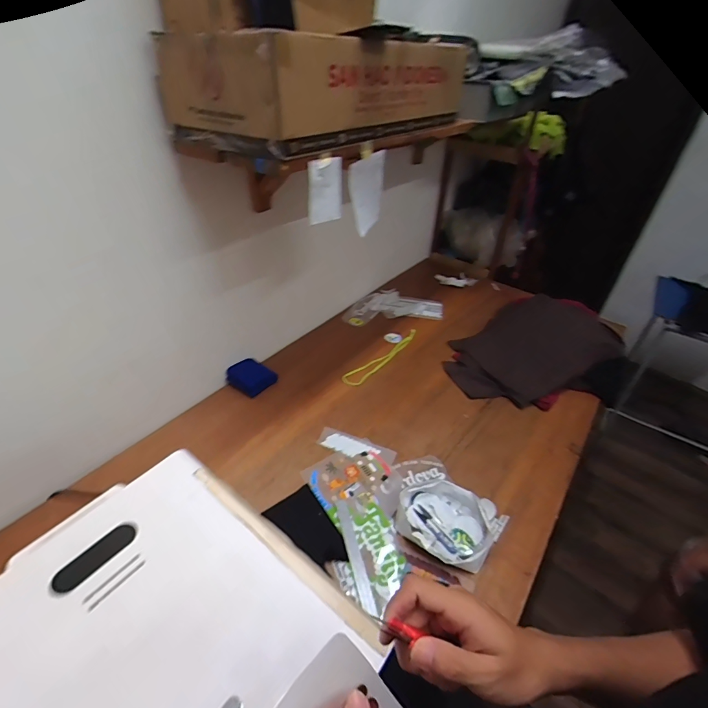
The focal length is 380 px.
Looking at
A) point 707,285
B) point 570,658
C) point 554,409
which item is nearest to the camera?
point 570,658

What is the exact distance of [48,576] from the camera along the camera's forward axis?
0.559 metres

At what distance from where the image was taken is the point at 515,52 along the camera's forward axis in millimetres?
1029

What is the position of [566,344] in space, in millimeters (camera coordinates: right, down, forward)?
(765, -34, 1381)

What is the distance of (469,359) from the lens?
122.6cm

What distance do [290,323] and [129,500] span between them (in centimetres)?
77.2

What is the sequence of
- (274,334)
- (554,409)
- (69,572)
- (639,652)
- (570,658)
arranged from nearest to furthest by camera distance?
(570,658) < (639,652) < (69,572) < (554,409) < (274,334)

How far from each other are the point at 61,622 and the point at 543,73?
1.424 meters

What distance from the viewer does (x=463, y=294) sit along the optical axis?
1641 mm

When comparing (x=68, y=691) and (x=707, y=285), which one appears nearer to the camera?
(x=68, y=691)

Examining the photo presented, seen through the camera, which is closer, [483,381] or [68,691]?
[68,691]

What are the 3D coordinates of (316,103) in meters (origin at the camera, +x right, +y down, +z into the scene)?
(-0.058, -0.391, 0.599)

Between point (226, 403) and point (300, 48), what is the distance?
0.850 m

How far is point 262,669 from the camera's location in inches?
22.27

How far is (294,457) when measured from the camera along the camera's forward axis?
962 millimetres

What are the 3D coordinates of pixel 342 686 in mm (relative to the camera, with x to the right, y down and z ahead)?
(-8, 228, 263)

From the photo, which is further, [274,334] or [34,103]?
[274,334]

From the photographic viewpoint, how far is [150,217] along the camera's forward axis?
970 mm

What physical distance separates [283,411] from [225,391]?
0.728 ft

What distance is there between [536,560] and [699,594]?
34.8 centimetres

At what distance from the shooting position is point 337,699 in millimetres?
261

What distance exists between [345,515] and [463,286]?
1172 millimetres

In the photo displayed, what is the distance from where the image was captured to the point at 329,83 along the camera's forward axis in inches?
23.73
